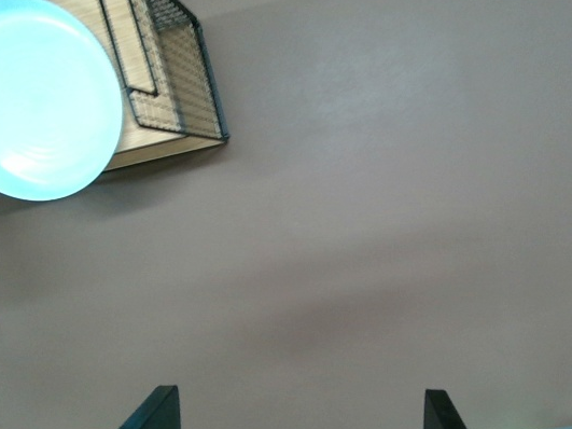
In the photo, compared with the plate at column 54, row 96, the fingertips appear lower.
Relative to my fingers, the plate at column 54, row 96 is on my left.
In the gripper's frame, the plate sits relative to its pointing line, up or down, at 17.8 cm up.
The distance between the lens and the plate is 40.5 cm.
